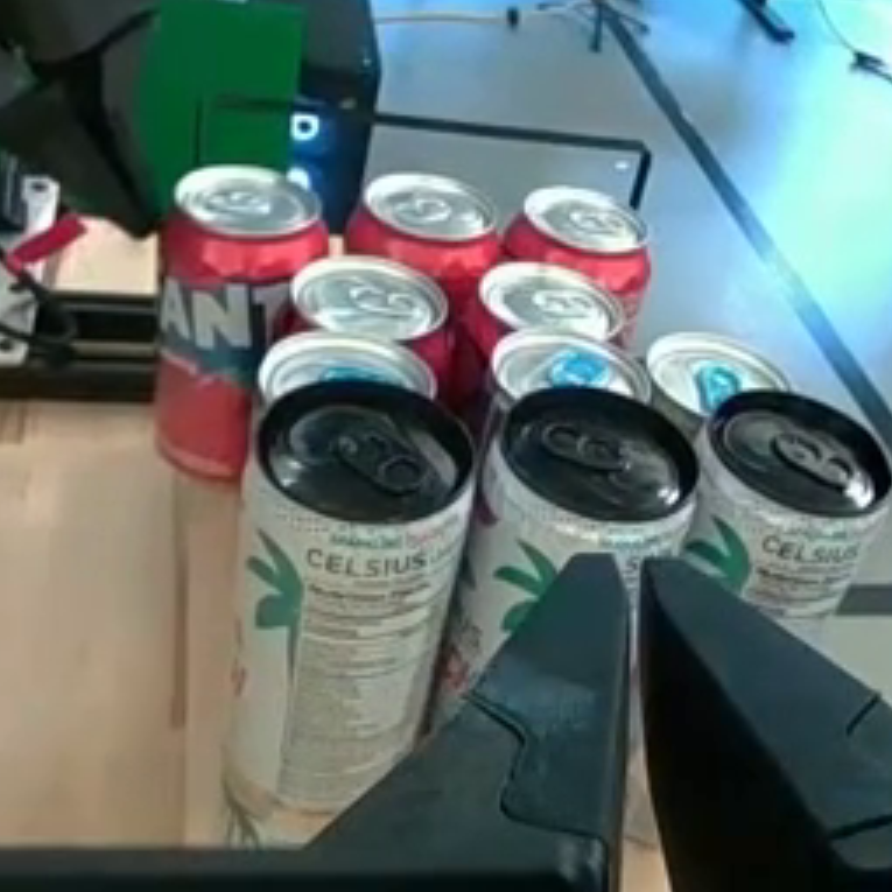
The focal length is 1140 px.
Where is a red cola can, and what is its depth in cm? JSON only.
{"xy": [425, 222], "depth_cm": 45.0}
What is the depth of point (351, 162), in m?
1.915
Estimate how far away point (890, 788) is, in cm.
6.4
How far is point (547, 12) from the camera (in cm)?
404.1
